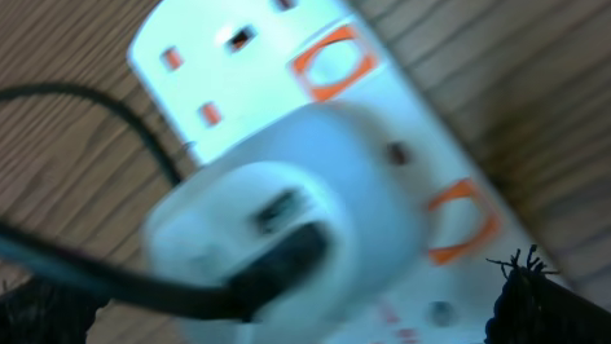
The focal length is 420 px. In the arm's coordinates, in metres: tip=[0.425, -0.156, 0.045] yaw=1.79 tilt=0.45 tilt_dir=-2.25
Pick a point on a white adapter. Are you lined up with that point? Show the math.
White adapter: pixel (277, 220)
Going straight down, the gripper lands at: (299, 287)
Gap right in the image ≈ -0.004 m
Gap up in the image ≈ 0.016 m
Image right, in the arm's axes = (cos(yaw), sin(yaw)) = (cos(1.79), sin(1.79)) = (-0.217, 0.976)
Image up, in the arm's axes = (-sin(yaw), cos(yaw)) = (-0.976, -0.217)
Move = gap right × image right + gap up × image up = -0.004 × (-0.217, 0.976) + 0.016 × (-0.976, -0.217) = (-0.015, -0.007) m
Goal = tip + move = (0.425, -0.156) + (-0.015, -0.007) = (0.410, -0.163) m
Length of the move = √((-0.015)² + (-0.007)²) = 0.017 m
Lined up (within 0.02 m)? 0.017 < 0.02, so yes
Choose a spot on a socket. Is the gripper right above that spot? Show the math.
Socket: pixel (240, 20)
Going straight down, the gripper lands at: (299, 287)
Gap right in the image ≈ -0.027 m
Gap up in the image ≈ 0.066 m
Image right, in the arm's axes = (cos(yaw), sin(yaw)) = (cos(1.79), sin(1.79)) = (-0.217, 0.976)
Image up, in the arm's axes = (-sin(yaw), cos(yaw)) = (-0.976, -0.217)
Move = gap right × image right + gap up × image up = -0.027 × (-0.217, 0.976) + 0.066 × (-0.976, -0.217) = (-0.059, -0.041) m
Goal = tip + move = (0.425, -0.156) + (-0.059, -0.041) = (0.366, -0.197) m
Length of the move = √((-0.059)² + (-0.041)²) = 0.072 m
Lined up (within 0.02 m)? 0.072 ≥ 0.02, so no
